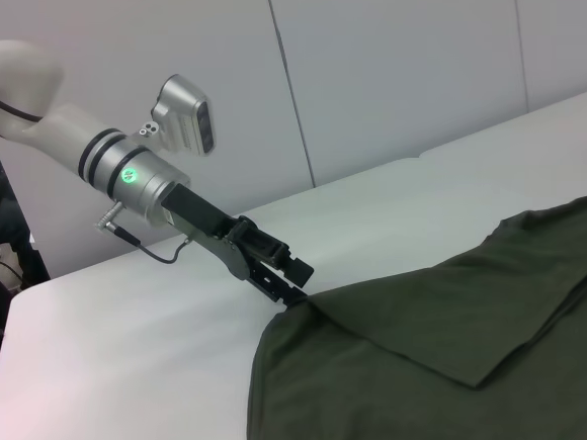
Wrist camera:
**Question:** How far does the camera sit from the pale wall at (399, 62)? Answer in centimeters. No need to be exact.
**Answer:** About 91cm.

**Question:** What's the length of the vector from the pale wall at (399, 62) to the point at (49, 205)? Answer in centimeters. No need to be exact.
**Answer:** Somewhere around 53cm.

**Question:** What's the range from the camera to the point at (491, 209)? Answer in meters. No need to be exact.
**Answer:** 0.67m from the camera.

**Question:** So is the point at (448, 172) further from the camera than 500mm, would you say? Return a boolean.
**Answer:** true

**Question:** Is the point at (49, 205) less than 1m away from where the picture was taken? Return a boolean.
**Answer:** true

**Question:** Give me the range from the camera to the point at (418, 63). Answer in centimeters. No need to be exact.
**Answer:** About 92cm from the camera.

